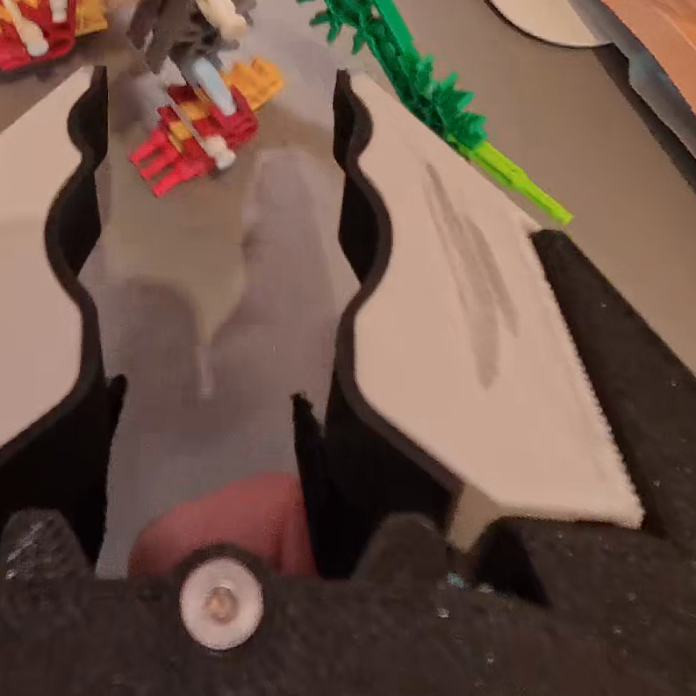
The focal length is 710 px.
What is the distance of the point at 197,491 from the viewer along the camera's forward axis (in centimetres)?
19.2

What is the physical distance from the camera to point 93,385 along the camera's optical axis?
0.073 m

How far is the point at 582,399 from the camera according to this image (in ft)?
0.264

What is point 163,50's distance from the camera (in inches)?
5.65

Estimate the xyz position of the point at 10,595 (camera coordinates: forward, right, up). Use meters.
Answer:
(0.055, -0.025, -0.017)

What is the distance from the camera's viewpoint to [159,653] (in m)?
0.055

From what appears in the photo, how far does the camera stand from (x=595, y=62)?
227 millimetres

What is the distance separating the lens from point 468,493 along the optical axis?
0.072m

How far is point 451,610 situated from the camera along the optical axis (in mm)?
60

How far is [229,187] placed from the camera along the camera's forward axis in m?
0.202

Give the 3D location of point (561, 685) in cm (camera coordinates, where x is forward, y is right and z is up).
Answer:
(5.9, 1.3, -2.1)
